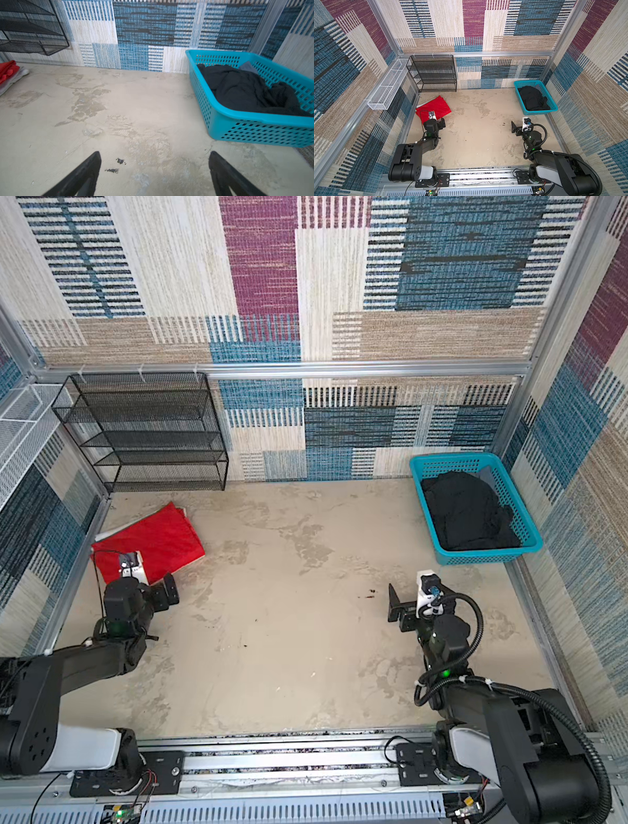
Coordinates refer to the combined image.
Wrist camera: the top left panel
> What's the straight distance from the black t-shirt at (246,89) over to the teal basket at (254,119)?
8.1 inches
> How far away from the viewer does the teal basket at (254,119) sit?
6.0 inches
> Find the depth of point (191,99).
13.9 inches
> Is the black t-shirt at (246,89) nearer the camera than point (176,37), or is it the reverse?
the black t-shirt at (246,89)
